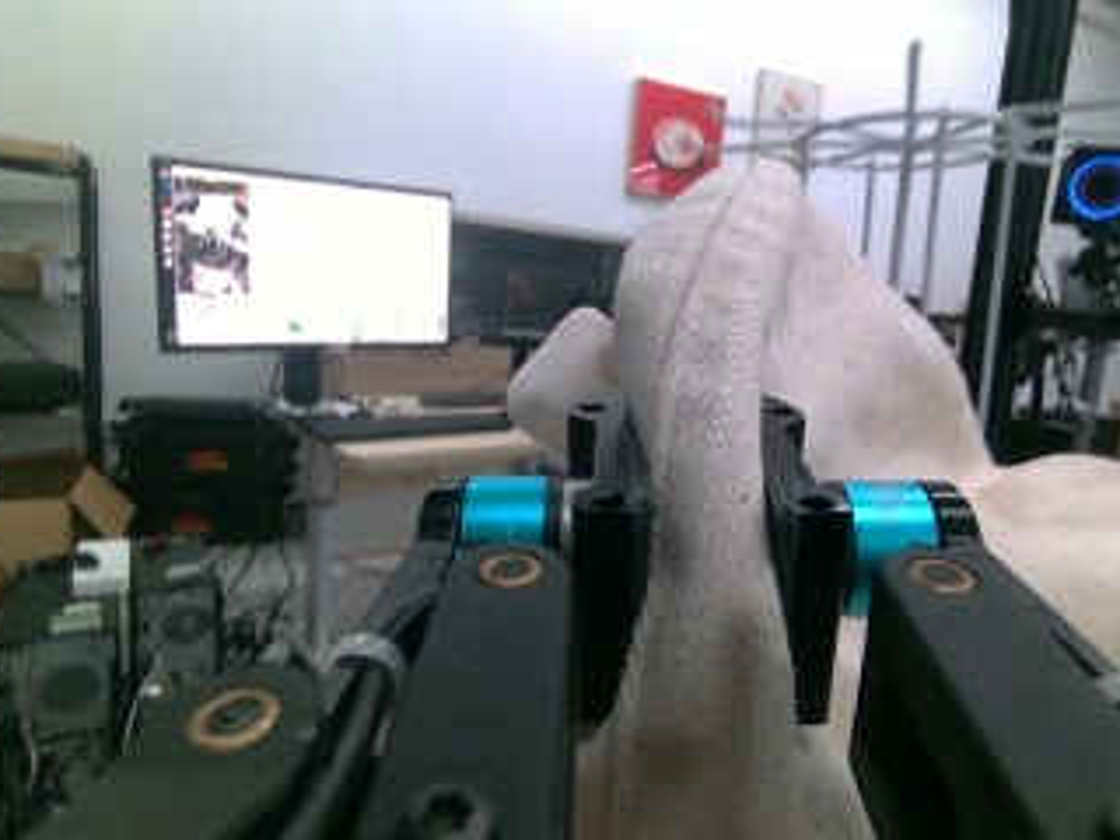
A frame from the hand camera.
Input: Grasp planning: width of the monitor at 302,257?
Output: Around 38 cm.
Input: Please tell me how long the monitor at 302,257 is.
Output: Around 60 cm.
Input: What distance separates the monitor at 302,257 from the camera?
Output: Around 157 cm.
